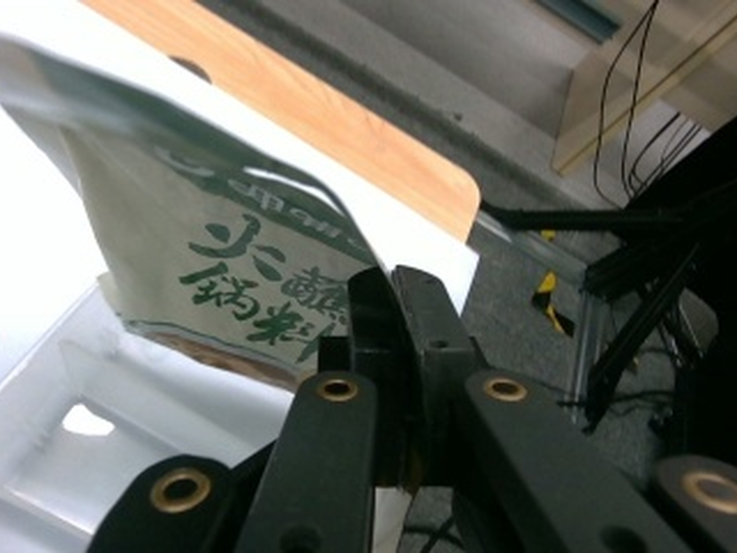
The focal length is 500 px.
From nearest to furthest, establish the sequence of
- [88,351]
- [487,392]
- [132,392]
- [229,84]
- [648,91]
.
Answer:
[487,392] → [88,351] → [132,392] → [229,84] → [648,91]

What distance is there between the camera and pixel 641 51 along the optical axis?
1157 mm

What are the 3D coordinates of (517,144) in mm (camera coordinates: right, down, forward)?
(433, -387, 1478)

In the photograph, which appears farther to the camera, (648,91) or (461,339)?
(648,91)

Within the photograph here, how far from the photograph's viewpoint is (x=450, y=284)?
34.6 centimetres

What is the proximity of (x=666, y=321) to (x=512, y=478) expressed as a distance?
1452mm

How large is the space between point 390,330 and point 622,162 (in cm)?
156.7

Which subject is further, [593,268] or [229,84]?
[593,268]

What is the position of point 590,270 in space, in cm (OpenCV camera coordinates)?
(55.6, -1.4, 127.7)

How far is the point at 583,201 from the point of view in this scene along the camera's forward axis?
145.2 cm

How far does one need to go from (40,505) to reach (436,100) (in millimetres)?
1405

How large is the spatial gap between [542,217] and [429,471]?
1.242 meters

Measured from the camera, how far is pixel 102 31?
328 millimetres

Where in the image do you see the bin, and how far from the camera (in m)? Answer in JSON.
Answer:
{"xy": [33, 450], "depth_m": 0.212}

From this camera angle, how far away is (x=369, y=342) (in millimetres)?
88

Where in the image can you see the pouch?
(206, 247)

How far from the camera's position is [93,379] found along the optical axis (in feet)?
0.722

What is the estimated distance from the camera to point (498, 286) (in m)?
1.222

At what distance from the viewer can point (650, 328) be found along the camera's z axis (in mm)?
1093
